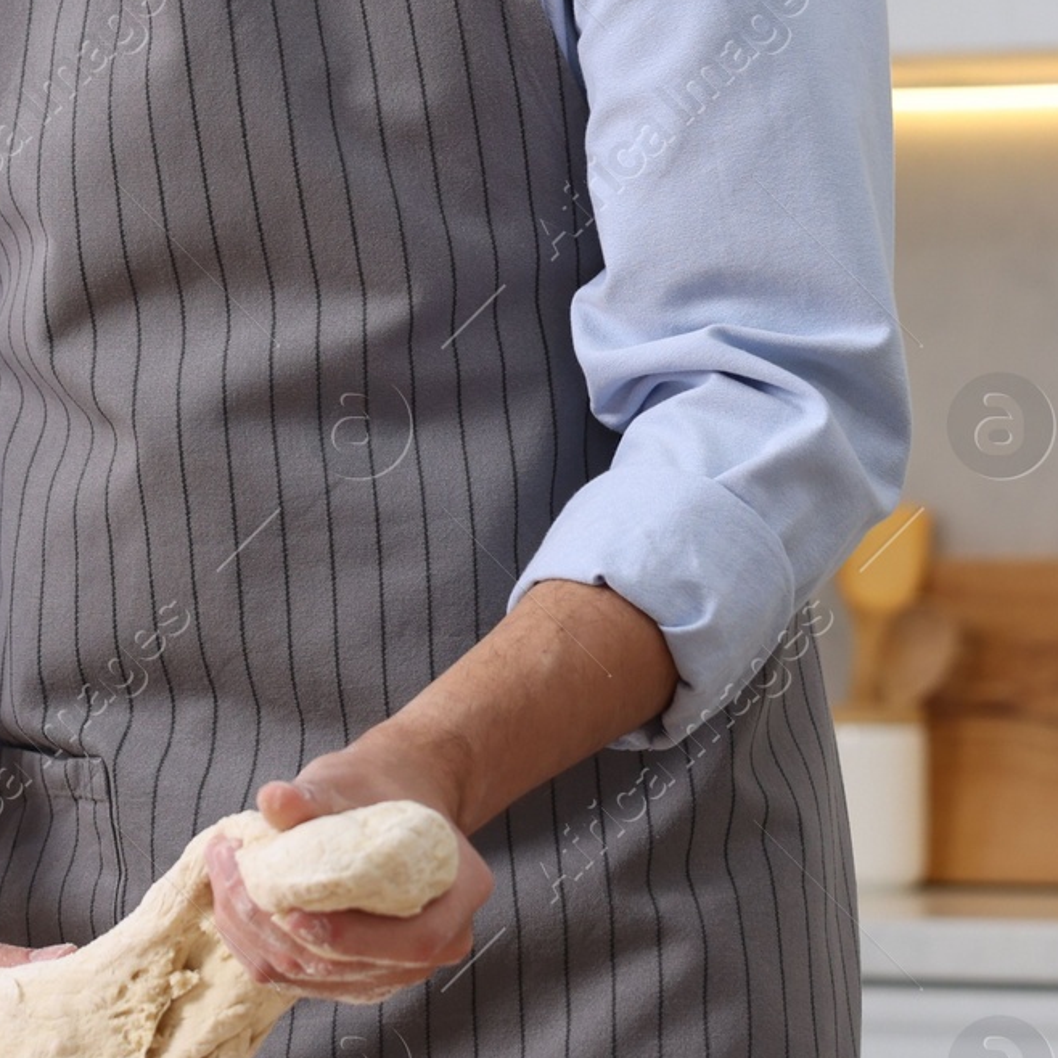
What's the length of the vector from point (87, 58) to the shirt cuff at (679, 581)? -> 0.44 m.
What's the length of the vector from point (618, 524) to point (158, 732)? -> 0.31 m.
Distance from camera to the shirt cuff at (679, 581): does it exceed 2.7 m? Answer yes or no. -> No.
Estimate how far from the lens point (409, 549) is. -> 1.92 m.
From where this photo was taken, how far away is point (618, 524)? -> 1.74 m.
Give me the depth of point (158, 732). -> 1.97 m.
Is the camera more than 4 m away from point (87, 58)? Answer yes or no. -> No.
